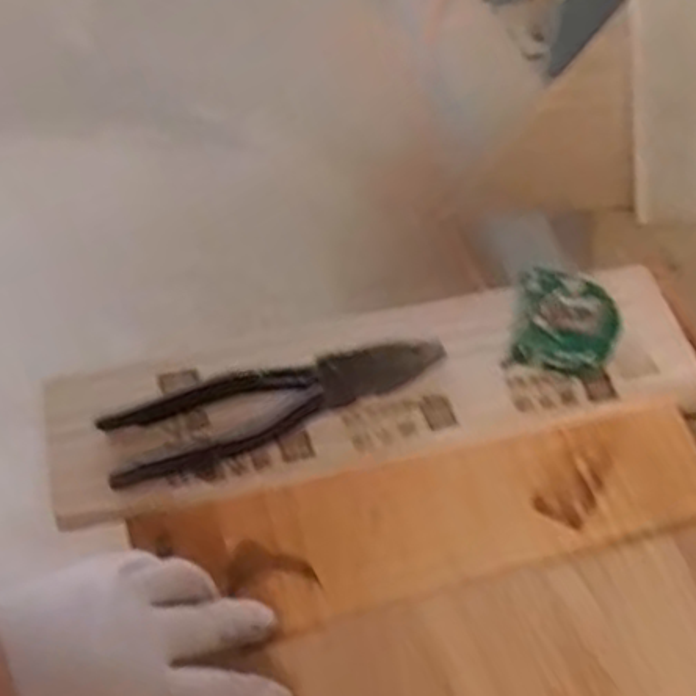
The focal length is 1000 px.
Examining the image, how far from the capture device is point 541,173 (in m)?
1.296

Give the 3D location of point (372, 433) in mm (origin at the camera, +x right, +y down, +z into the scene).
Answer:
(13, 46, 543)

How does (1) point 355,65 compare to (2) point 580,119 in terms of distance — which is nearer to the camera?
(2) point 580,119

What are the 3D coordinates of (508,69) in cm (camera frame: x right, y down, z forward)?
(23.0, -39.8, 141.7)

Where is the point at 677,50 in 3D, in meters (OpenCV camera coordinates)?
(0.415, -0.374, 1.244)

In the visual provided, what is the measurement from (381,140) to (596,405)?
993mm

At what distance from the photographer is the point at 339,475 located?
540 millimetres

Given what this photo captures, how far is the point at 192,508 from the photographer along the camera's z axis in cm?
52.9

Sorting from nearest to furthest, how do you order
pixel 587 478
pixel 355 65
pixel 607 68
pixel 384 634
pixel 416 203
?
pixel 384 634, pixel 587 478, pixel 607 68, pixel 416 203, pixel 355 65

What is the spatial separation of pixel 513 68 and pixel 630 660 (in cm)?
109.0

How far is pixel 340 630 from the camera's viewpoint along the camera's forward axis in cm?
49.2

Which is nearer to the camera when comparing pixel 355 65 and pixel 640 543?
pixel 640 543

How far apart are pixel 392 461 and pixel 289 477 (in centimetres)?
5.6

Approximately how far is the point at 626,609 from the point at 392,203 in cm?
97.3

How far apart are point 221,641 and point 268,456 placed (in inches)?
4.21

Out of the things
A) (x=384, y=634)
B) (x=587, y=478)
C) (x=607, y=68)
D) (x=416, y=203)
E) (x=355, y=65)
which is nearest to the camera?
(x=384, y=634)

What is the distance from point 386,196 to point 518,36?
297 millimetres

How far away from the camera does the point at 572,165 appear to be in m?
1.287

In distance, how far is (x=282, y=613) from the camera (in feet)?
1.670

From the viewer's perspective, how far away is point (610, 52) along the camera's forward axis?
1.250 m

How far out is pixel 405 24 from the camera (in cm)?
151.7

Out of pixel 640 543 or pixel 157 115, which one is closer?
pixel 640 543

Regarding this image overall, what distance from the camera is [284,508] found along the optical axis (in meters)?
0.534
